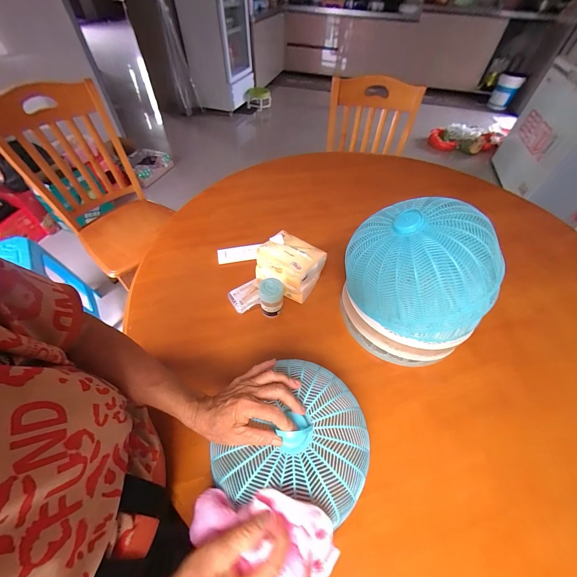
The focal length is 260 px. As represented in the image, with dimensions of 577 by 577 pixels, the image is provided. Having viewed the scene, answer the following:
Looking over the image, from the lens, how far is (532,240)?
780 millimetres

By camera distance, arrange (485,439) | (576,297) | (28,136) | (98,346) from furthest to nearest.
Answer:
(28,136) → (576,297) → (485,439) → (98,346)

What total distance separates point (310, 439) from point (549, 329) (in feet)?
1.925

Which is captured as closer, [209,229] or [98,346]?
[98,346]

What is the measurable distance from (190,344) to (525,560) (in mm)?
586

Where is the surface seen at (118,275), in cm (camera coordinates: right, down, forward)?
(-68.5, -5.3, 105.3)

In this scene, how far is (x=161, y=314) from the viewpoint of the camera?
0.565 m

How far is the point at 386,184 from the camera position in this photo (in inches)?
32.70

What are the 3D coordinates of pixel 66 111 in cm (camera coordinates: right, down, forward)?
(-86.3, -68.8, 101.7)

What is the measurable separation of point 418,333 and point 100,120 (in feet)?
5.018

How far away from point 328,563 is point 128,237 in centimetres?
127.6

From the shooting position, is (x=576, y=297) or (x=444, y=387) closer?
(x=444, y=387)

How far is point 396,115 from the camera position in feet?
4.017

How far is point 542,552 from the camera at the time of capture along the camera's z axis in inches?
13.39

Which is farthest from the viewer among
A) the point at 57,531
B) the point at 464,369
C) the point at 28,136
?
the point at 28,136

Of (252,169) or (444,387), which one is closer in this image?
(444,387)

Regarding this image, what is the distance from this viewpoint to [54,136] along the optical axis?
1.057 metres

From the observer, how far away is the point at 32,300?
0.248 meters

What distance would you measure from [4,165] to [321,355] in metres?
2.025

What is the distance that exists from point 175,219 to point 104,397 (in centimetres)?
62.4

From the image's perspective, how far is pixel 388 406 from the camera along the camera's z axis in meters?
0.455

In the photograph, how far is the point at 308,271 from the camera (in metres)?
0.533

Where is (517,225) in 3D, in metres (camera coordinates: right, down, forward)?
(0.709, -0.194, 0.810)
